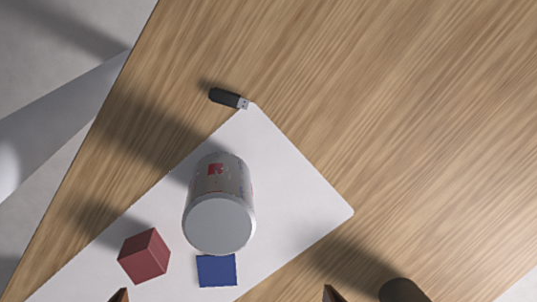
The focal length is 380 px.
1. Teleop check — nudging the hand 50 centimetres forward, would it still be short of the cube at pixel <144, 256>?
no
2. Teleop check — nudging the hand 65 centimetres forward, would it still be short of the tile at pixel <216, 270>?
no
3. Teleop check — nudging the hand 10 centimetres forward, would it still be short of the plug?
yes
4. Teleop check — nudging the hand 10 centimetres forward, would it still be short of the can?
yes
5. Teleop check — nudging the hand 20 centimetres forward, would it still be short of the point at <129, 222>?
yes
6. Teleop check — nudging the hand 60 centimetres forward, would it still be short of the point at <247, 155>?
no
